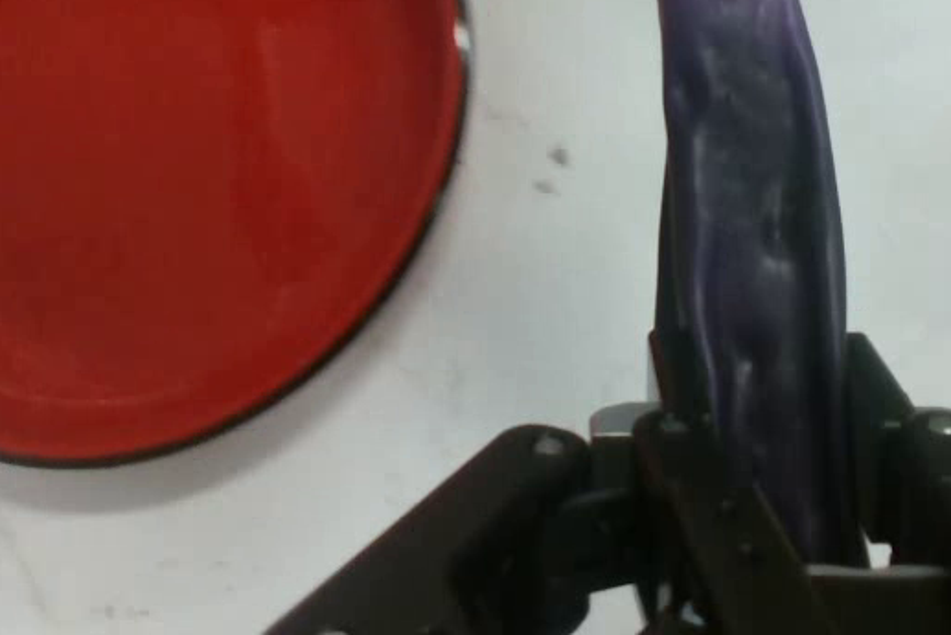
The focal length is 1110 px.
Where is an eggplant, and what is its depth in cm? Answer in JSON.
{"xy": [753, 216], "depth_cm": 16.7}
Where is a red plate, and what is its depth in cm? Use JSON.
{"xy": [227, 26], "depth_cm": 38.9}
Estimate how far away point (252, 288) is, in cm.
37.1
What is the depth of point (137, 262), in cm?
37.9
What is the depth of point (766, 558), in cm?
10.1
